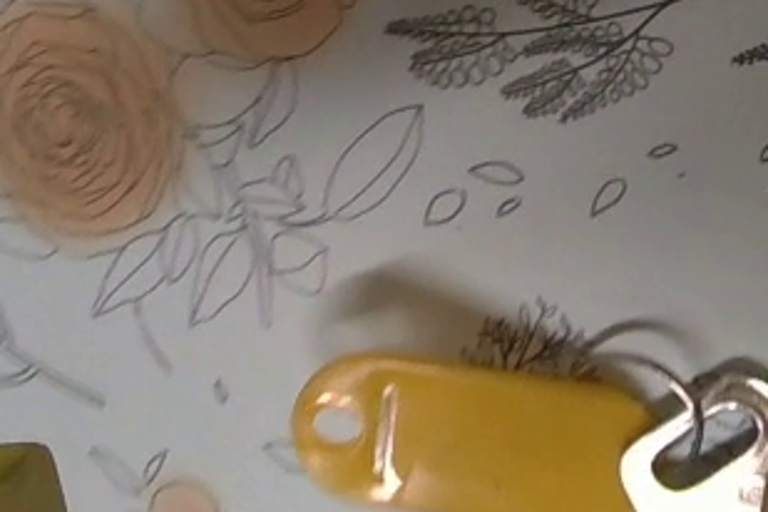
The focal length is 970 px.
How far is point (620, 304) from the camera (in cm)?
12.3
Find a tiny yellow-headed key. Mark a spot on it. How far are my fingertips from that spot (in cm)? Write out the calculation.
Where the fingertips would meet: pixel (414, 483), depth ≈ 9.3 cm
Tiny yellow-headed key: pixel (448, 438), depth ≈ 12.6 cm
Forward = object depth - fingertip depth = 12.6 - 9.3 = 3.3 cm
Right of the fingertips ≈ 0.5 cm
Down from the fingertips ≈ 0.7 cm
Distance = √(forward² + right² + down²) = √(3.3² + 0.5² + 0.7²) = 3.4 cm
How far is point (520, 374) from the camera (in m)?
0.127
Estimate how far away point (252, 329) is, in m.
0.142
